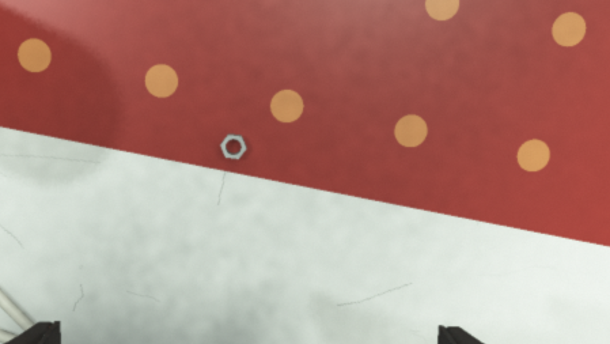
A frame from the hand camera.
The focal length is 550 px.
What tool-frame translation puts the tip on the spot at pixel (x=440, y=78) (metres)? 0.080 m to the right, 0.052 m up and 0.122 m forward
What tool-frame translation puts the tip on the nut at (x=230, y=154) (metres)? 0.008 m to the left, 0.020 m up and 0.116 m forward
